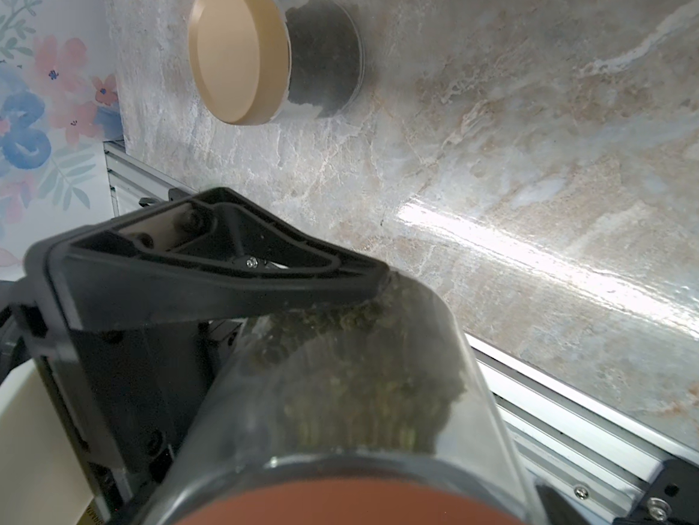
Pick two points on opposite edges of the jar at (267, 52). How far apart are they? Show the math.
Real size ≈ 12.9 cm
Opposite edges: (188, 52), (363, 52)
Apparent size = 363 - 188 = 175 px
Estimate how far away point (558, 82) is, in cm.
25.2
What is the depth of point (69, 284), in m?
0.104
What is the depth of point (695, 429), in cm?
26.2
